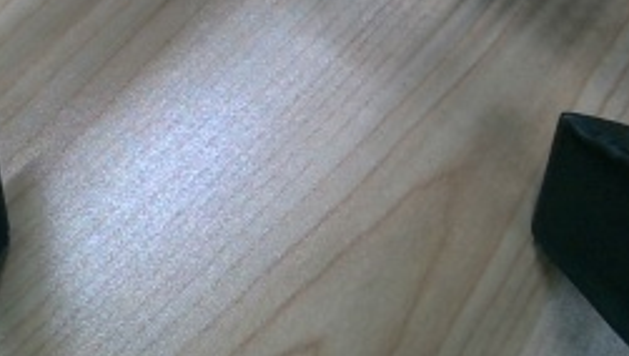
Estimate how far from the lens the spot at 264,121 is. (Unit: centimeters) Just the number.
13.7
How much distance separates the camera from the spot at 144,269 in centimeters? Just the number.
12.3
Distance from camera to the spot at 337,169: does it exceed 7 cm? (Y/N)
Y.
